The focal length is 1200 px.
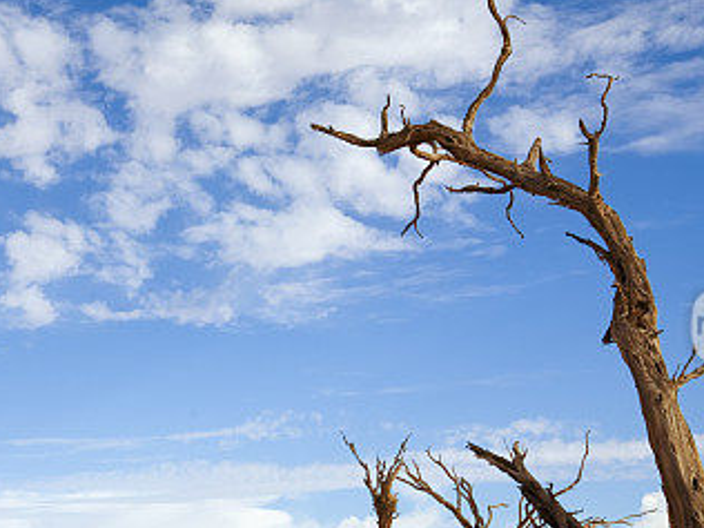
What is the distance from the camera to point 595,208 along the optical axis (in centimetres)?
1416

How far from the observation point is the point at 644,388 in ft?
44.8

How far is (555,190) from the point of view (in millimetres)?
14403

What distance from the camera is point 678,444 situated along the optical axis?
13.3 m

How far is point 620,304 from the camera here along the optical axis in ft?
46.3

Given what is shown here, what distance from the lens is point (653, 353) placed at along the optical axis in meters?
13.7

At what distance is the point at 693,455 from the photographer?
1333 cm

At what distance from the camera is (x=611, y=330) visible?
1419 cm
